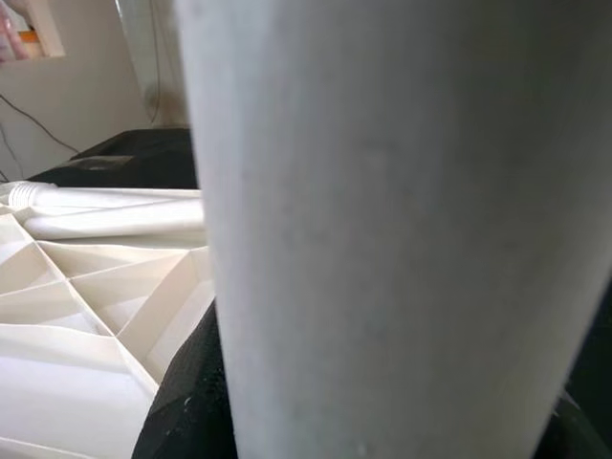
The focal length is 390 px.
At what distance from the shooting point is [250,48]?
4.5 cm

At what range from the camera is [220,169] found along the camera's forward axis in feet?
0.180

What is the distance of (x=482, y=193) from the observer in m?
0.045

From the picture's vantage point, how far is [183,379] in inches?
2.56

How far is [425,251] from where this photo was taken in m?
0.048

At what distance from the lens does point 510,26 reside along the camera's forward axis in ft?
0.124

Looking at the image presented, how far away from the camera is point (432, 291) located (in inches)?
1.94

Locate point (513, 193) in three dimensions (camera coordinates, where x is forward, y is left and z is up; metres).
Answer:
(0.045, -0.024, 0.003)

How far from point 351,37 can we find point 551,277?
3.9cm

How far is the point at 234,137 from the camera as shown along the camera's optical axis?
5.1 cm

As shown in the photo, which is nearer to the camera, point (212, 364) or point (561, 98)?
point (561, 98)

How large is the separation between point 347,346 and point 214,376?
0.026m

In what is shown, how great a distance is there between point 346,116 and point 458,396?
0.140 ft

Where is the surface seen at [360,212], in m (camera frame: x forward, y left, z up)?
(0.047, -0.007, 0.001)

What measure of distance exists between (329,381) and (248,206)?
2.8cm

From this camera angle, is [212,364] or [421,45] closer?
[421,45]
